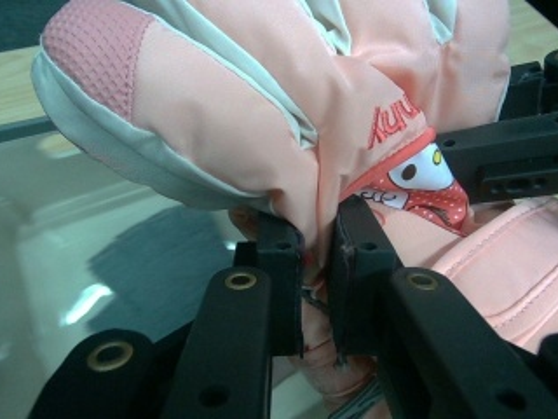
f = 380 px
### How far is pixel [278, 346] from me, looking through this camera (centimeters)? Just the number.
8.3

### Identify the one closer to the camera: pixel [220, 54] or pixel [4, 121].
pixel [220, 54]

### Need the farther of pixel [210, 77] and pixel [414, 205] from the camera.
pixel [414, 205]

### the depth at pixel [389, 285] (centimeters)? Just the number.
7.2

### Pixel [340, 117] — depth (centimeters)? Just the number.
8.7

